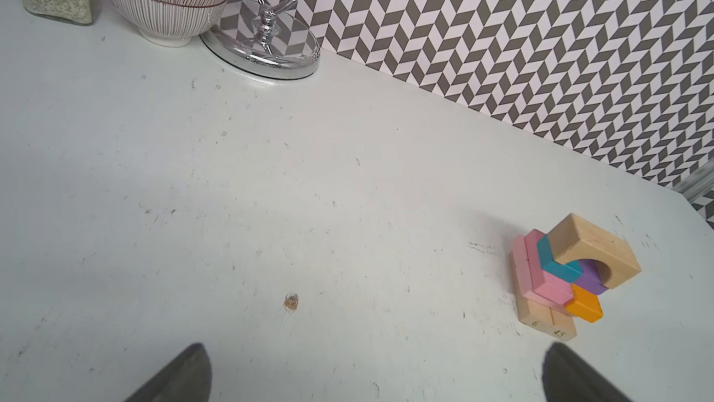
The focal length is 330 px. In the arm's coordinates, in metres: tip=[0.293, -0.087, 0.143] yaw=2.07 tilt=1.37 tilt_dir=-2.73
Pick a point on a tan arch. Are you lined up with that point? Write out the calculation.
Tan arch: at (593, 251)
Where the gripper would land if lowered vertically: below the picture
Error right in the picture ≈ 0.217 m
Error up in the picture ≈ 0.129 m
Picture right, in the arm's axes = (cos(yaw), sin(yaw)) = (cos(2.07), sin(2.07)) = (-0.479, 0.878)
Picture up, in the arm's axes = (-sin(yaw), cos(yaw)) = (-0.878, -0.479)
Move = error right × picture right + error up × picture up = 0.217 × (-0.479, 0.878) + 0.129 × (-0.878, -0.479) = (-0.217, 0.129) m
Target = tip + move = (0.293, -0.087) + (-0.217, 0.129) = (0.076, 0.042) m
Length of the move = √((-0.217)² + 0.129²) = 0.252 m
Lined up (within 0.02 m)? 0.252 ≥ 0.02, so no
